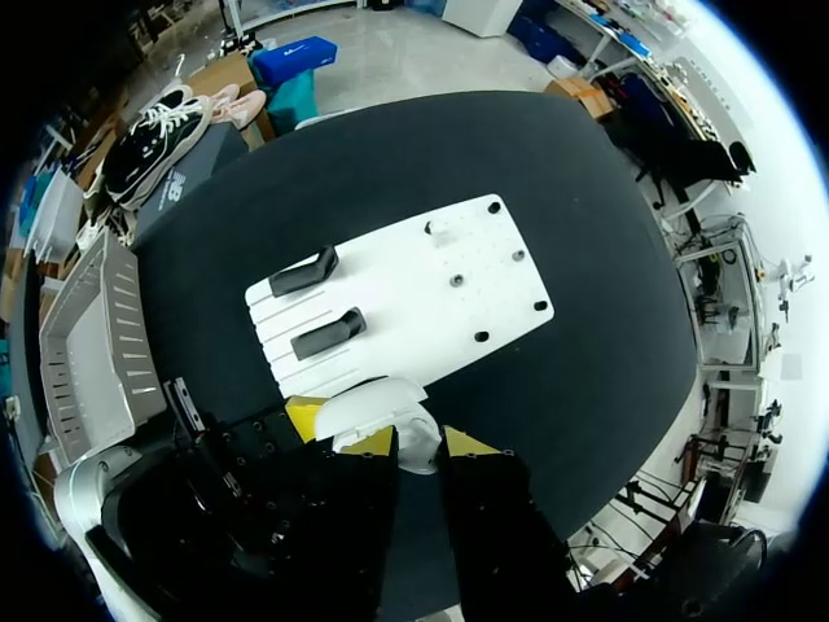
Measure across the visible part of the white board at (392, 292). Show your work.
Actual size ≈ 15.7 cm
Opposite edges: (368, 235), (430, 381)
Apparent size = √((430 - 368)² + (381 - 235)²) = 159 px
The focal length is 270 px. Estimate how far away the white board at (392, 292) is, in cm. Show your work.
Depth = focal length · actual size / apparent size = 270 · 15.7 / 159 = 26.7 cm
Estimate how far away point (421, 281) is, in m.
0.264
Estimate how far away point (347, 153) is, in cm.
26.8
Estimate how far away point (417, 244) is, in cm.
26.6
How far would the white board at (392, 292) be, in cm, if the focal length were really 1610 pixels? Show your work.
Depth = focal length · actual size / apparent size = 1610 · 15.7 / 159 = 159.0 cm
